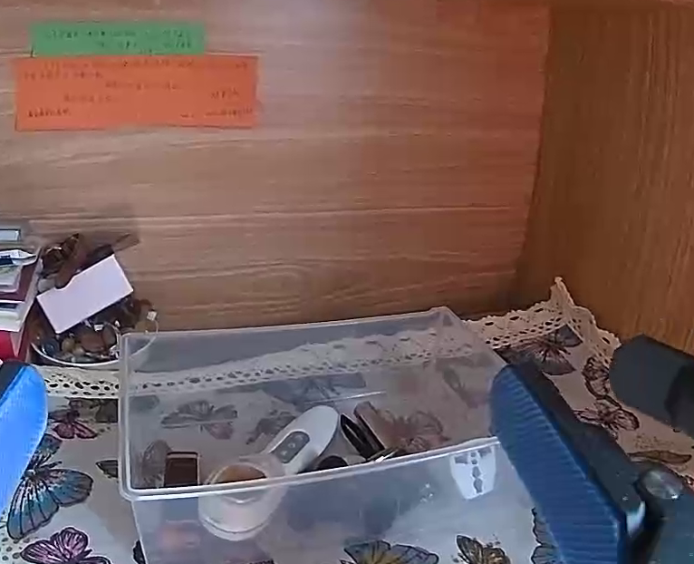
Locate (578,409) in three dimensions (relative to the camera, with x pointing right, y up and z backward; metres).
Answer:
(0.202, -0.114, -0.446)

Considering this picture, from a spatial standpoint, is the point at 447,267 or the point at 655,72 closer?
the point at 655,72

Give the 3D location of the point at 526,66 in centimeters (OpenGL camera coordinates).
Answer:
(19.5, 21.8, -53.4)

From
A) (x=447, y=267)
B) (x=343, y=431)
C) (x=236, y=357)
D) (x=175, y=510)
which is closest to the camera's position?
(x=175, y=510)

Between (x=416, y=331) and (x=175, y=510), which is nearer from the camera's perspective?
(x=175, y=510)

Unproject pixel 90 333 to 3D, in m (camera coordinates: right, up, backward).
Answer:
(-0.197, -0.044, -0.398)

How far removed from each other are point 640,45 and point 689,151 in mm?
107

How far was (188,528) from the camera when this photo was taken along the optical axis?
25.8 centimetres

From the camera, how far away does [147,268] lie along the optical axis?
0.477 m

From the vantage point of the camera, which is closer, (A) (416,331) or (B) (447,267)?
(A) (416,331)

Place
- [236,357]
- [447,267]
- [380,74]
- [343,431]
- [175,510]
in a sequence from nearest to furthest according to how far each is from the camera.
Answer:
[175,510] → [343,431] → [236,357] → [380,74] → [447,267]

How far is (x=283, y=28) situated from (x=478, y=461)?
0.365 meters

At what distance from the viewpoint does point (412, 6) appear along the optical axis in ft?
1.528

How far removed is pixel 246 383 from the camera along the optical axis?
1.475 ft

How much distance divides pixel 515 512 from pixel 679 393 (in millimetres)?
264

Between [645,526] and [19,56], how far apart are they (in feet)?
1.549

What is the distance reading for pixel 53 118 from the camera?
394 millimetres

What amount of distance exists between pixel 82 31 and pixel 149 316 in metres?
0.241

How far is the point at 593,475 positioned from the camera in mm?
74

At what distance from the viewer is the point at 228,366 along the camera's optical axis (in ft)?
1.460

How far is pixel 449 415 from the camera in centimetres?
43.9

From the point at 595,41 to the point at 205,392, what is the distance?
479 mm

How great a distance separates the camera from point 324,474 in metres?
0.270
